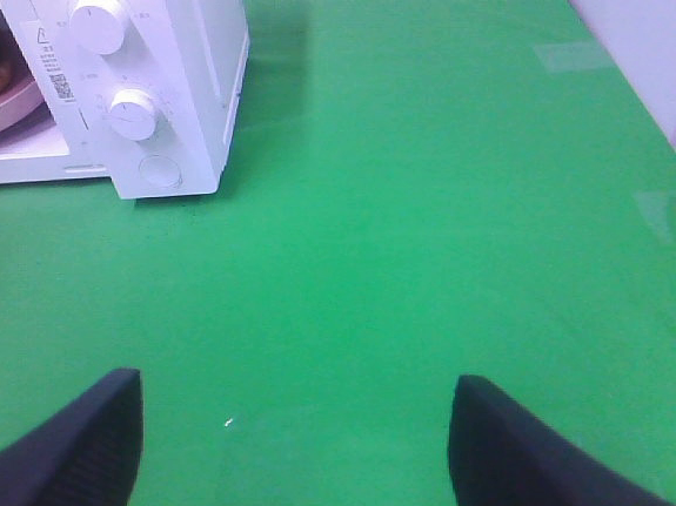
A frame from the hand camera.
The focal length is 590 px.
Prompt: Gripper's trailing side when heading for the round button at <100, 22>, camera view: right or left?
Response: right

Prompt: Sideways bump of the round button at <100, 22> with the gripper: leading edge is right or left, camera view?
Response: left

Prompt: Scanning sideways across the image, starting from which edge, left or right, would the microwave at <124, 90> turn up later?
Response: right

